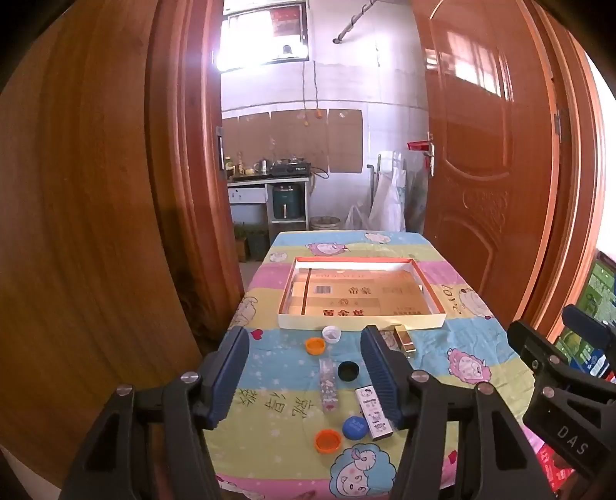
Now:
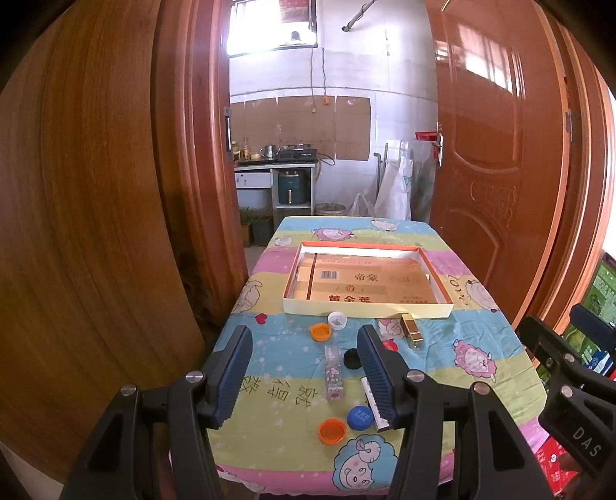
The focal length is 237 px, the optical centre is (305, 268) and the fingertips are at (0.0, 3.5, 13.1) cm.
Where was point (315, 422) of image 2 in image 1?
[311, 432]
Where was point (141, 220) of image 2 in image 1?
[138, 239]
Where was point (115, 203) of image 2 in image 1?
[113, 224]
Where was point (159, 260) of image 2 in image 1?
[156, 276]
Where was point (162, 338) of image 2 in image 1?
[160, 353]
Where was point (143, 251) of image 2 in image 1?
[140, 269]
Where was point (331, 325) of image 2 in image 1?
[326, 338]
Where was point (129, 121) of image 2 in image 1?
[124, 142]
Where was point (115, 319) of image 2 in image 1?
[114, 335]
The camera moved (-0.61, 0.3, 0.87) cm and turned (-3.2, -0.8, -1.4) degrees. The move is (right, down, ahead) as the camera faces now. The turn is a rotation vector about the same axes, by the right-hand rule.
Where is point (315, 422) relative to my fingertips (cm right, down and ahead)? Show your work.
Same point in image 1: (311, 432)
Lens distortion: too large to triangulate
Depth ≈ 23.0 cm
Right of the camera ≈ 1.2 cm
Down from the camera ≈ 17.6 cm
From the fingertips = (right, down, depth) − fingertips = (1.2, 17.6, 23.0) − (0.0, 3.5, 13.1) = (1.2, 14.1, 9.9) cm
Would the fingertips close on that exact spot? no
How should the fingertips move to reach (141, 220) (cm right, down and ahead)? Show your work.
Same point in image 1: (138, 239)
Lens distortion: too large to triangulate
Depth ≈ 19.7 cm
Right of the camera ≈ -16.9 cm
Down from the camera ≈ -5.0 cm
From the fingertips = (right, down, depth) − fingertips = (-16.9, -5.0, 19.7) − (0.0, 3.5, 13.1) = (-16.9, -8.5, 6.6) cm
Would the fingertips close on that exact spot? no
